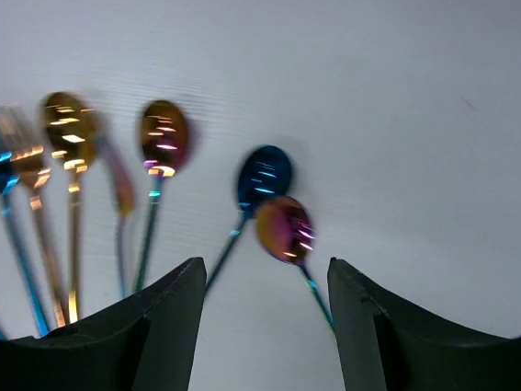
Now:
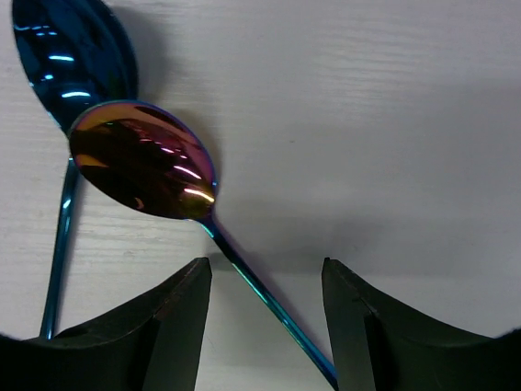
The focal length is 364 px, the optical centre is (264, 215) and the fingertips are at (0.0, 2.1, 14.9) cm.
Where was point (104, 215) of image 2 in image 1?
[244, 259]
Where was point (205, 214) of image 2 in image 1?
[300, 260]
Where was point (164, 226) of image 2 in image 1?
[275, 268]
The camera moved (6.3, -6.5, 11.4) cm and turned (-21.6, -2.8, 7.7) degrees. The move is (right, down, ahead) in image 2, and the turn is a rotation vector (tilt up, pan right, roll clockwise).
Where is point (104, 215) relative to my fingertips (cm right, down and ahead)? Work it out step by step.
Match in image 1: (244, 259)
Lens distortion: small
Corrected for the turn = (244, 259) rotated by (21.6, 2.8, -7.7) degrees = (258, 121)
Parallax in x = 258 - 104 = 154 px
Pixels from centre = 258 - 264 = -6 px
Depth = (focal length × move right - pixels from centre × move ahead) / parallax = (364 × 6.3 - (-6) × 11.4) / 154 = (2293.2 - (-68.4)) / 154 = 2361.6 / 154 = 15.3 cm
Right of the camera = (x - centre x) × depth / focal length = (104 - 264) × 15.3 / 364 = -6.7 cm
Down from the camera = (y - centre y) × depth / focal length = (215 - 215) × 15.3 / 364 = 0.0 cm
From the fingertips = (right, down, depth) - fingertips = (-6.7, 0.0, 15.3) - (0.0, 2.1, 14.9) = (-6.7, -2.1, 0.4) cm
Between the fingers? no
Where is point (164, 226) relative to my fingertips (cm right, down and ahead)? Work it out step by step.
Match in image 1: (275, 268)
Lens distortion: small
Corrected for the turn = (275, 268) rotated by (21.6, 2.8, -7.7) degrees = (291, 126)
Parallax in x = 291 - 164 = 127 px
Pixels from centre = 291 - 264 = 27 px
Depth = (focal length × move right - pixels from centre × move ahead) / parallax = (364 × 6.3 - 27 × 11.4) / 127 = (2293.2 - 307.8) / 127 = 1985.4 / 127 = 15.6 cm
Right of the camera = (x - centre x) × depth / focal length = (164 - 264) × 15.6 / 364 = -4.3 cm
Down from the camera = (y - centre y) × depth / focal length = (226 - 215) × 15.6 / 364 = 0.5 cm
From the fingertips = (right, down, depth) - fingertips = (-4.3, 0.5, 15.6) - (0.0, 2.1, 14.9) = (-4.3, -1.6, 0.7) cm
Between the fingers? no
